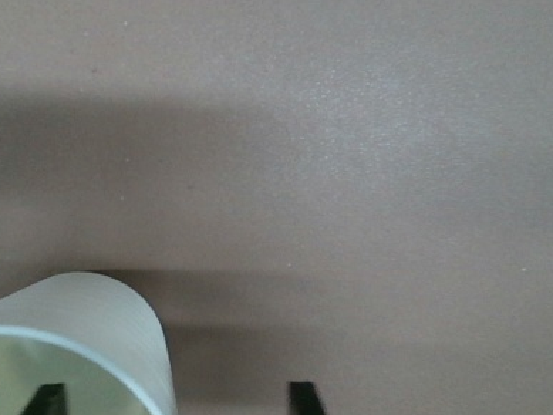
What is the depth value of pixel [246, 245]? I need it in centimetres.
18.5

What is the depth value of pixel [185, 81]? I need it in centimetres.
17.6

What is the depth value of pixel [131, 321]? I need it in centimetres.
14.3

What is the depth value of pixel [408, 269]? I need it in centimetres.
19.3

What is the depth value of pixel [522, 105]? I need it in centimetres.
19.1

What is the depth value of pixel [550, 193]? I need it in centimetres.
19.6

